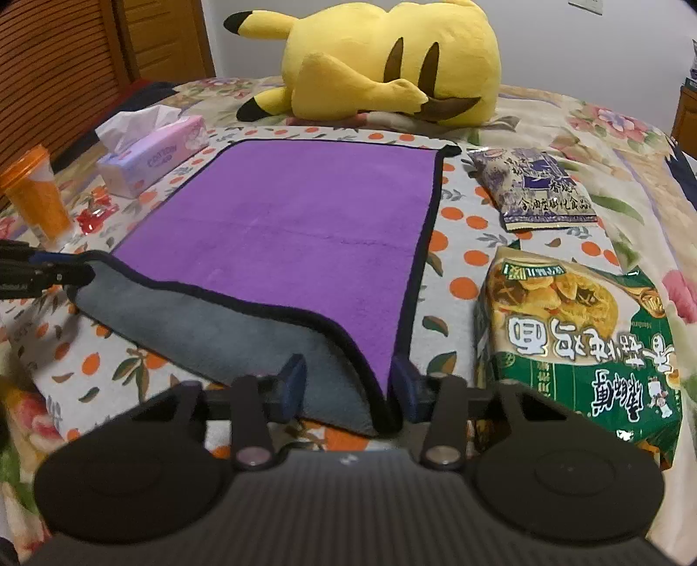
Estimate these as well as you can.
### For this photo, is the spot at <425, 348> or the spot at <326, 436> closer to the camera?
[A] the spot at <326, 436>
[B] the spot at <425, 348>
[A]

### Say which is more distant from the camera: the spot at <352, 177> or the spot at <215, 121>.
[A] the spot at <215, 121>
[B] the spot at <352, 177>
[A]

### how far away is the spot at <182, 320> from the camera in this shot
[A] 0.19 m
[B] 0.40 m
[A]

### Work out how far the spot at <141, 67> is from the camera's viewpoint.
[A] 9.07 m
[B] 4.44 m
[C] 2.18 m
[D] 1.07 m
[D]

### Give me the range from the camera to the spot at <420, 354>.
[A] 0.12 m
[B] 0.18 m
[B]

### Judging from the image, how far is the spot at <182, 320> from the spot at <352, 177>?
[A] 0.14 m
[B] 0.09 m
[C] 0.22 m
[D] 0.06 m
[C]

